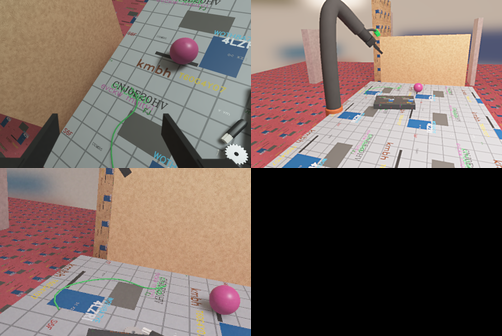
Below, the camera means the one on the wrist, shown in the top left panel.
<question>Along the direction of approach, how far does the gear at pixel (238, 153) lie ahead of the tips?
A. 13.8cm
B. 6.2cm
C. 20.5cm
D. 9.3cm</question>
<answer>A. 13.8cm</answer>
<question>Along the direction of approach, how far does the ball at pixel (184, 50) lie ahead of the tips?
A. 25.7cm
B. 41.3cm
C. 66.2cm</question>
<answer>A. 25.7cm</answer>
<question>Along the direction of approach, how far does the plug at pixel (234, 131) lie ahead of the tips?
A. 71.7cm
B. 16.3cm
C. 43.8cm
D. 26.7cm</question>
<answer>B. 16.3cm</answer>
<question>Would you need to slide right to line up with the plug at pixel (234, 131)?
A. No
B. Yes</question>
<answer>B. Yes</answer>
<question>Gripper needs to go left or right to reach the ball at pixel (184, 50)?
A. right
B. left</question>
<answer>A. right</answer>
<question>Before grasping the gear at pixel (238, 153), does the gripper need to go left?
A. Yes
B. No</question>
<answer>B. No</answer>
